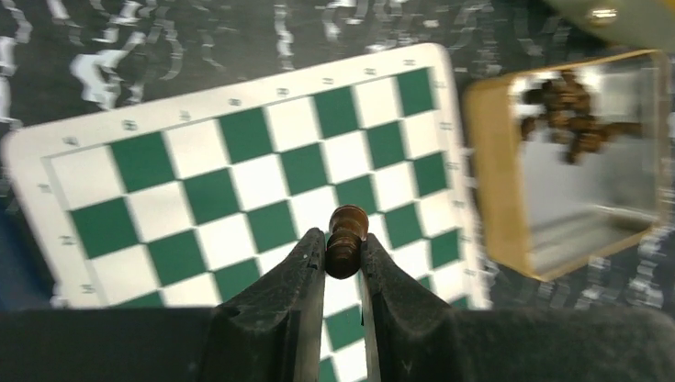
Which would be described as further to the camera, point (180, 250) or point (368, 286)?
point (180, 250)

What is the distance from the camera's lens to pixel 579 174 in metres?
0.412

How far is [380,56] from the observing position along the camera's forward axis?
1.066ft

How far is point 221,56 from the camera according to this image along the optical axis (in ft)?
0.944

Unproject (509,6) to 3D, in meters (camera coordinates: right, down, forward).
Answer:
(0.158, -0.169, 0.359)

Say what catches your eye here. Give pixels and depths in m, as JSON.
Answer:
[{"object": "chessman", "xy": [345, 230], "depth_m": 0.150}]

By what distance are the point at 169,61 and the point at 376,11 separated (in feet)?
0.539

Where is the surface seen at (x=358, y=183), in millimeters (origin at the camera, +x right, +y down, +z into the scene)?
(18, -7, 335)

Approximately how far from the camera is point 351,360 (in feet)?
1.174

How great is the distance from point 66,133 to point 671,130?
1.990ft

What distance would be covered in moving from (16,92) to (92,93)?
1.62 inches

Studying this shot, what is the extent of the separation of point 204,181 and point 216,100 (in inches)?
2.34

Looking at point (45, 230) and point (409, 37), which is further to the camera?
point (409, 37)

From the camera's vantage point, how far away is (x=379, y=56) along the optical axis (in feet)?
1.066

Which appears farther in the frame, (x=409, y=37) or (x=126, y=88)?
(x=409, y=37)

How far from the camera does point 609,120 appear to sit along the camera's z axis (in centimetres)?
41.4

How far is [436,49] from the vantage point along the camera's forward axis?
1.115 feet

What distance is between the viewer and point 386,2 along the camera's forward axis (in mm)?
321
